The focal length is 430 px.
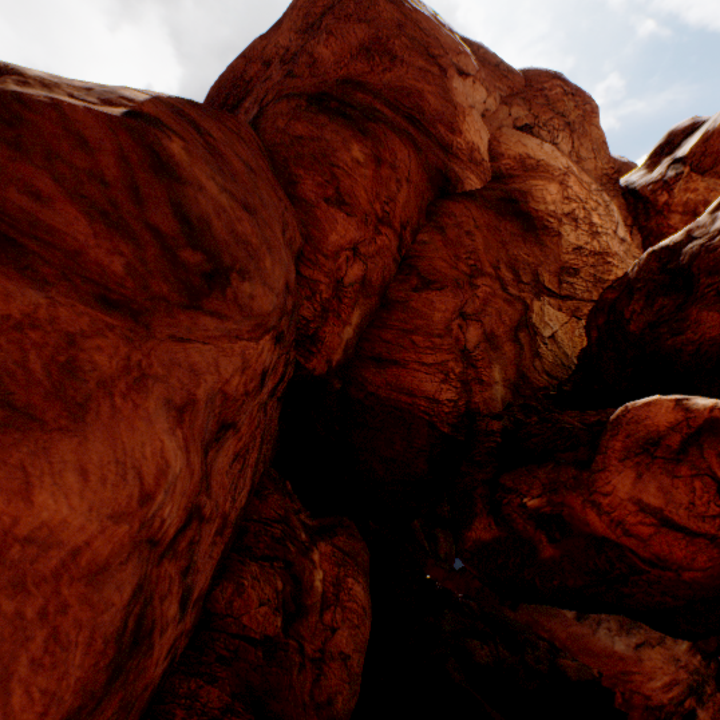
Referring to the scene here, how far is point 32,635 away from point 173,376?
4.64 m

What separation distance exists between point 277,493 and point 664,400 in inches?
453

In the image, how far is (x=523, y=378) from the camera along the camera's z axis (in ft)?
55.6

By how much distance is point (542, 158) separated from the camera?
744 inches

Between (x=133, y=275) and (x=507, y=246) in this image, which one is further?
(x=507, y=246)

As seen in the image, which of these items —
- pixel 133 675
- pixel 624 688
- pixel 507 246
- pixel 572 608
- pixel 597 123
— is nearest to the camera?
pixel 133 675

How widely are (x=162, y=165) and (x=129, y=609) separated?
875 centimetres

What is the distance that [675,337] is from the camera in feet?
36.1

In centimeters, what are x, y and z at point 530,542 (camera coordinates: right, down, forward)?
(448, 480, 1091)

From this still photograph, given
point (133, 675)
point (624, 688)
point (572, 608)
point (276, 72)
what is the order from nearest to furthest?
point (133, 675) < point (624, 688) < point (572, 608) < point (276, 72)

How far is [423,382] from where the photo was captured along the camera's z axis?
51.3 ft

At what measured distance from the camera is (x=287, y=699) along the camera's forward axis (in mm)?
10727

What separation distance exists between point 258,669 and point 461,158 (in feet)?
63.6

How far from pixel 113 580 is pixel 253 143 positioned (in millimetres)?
12706

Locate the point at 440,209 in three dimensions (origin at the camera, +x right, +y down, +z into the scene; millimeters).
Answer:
(3186, -5859, 16982)

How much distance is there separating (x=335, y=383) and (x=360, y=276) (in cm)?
443

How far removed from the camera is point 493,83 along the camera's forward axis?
2450cm

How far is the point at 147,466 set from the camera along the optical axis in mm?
7786

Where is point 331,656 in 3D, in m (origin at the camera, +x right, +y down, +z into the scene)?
(-0.80, 8.33, 11.66)

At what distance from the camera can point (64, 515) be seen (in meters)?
6.45

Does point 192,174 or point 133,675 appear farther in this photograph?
point 192,174

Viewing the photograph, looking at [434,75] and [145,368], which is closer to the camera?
[145,368]

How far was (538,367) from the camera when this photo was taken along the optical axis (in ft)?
56.8
